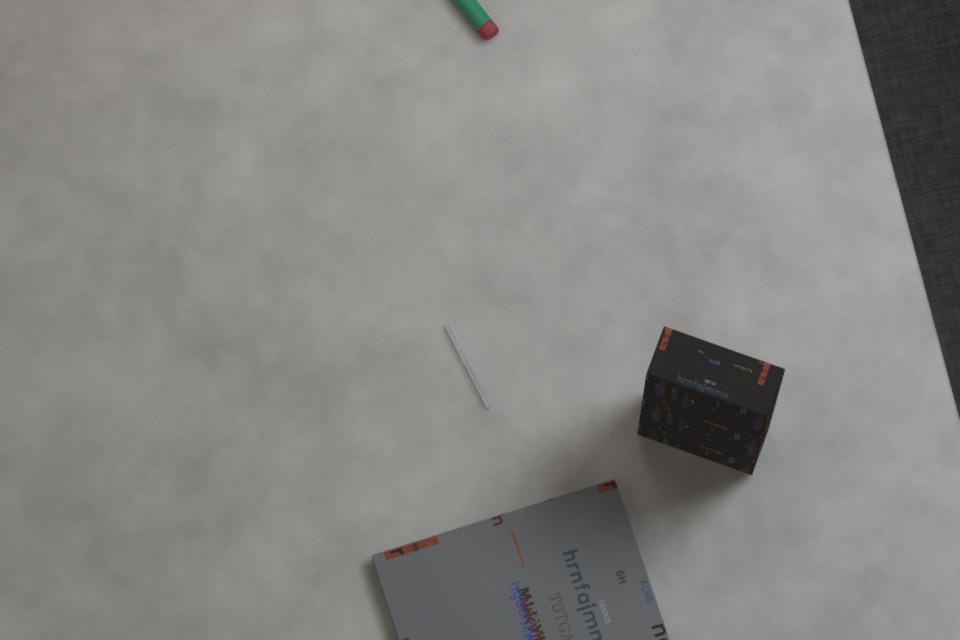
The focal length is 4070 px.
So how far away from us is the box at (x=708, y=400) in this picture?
About 3.02 metres from the camera.
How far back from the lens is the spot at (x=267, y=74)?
I'd say 3.27 metres.
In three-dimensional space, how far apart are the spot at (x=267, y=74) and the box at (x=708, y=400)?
Close to 0.50 metres.
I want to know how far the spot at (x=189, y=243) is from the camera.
Around 3.23 metres.
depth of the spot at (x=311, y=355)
Its depth is about 3.21 metres.
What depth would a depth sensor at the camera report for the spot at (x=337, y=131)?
Its depth is about 3.26 metres.
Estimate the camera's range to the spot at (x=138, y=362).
Close to 3.21 metres.
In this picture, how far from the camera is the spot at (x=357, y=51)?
It's 3.28 metres away.
